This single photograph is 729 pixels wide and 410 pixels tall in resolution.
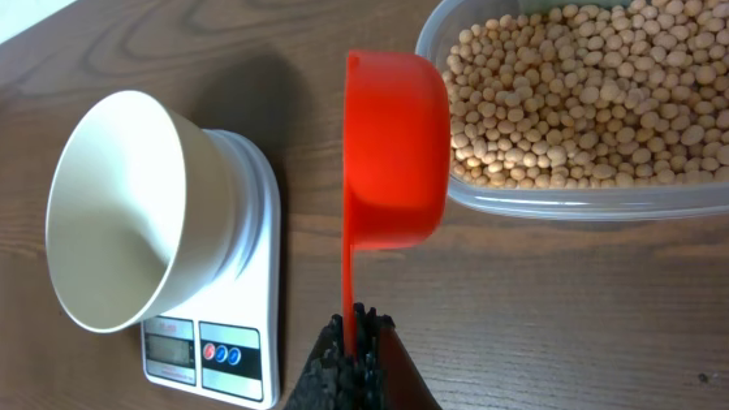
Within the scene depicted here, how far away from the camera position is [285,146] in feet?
1.14

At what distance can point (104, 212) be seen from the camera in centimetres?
34.9

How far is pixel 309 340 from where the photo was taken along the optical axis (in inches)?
12.36

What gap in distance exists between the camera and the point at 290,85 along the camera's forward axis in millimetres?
353

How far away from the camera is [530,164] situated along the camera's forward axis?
7.87 inches

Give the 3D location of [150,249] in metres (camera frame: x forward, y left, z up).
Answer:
(0.355, 0.185, -0.038)

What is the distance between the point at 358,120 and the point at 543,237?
0.611 feet

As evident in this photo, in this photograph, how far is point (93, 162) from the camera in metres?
0.33

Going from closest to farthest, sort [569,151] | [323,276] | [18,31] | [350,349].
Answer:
[350,349] → [569,151] → [323,276] → [18,31]

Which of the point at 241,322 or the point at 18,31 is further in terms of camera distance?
the point at 18,31

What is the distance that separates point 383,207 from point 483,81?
0.14 m

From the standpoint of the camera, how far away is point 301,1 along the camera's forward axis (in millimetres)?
359

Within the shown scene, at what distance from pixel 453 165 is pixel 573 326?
0.11m

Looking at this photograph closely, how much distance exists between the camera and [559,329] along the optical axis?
239mm

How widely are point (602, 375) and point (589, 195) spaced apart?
0.363ft

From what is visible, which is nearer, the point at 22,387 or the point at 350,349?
the point at 350,349

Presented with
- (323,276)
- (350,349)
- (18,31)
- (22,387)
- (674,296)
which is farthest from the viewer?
(18,31)

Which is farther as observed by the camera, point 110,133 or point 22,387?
point 22,387

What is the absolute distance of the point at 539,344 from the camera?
0.794ft

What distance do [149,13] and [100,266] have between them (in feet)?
0.99

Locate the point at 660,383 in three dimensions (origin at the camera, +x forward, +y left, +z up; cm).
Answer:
(21.5, -14.7, -8.9)

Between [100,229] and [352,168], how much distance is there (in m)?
0.33

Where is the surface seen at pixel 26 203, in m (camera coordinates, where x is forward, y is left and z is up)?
(0.556, 0.466, 0.002)
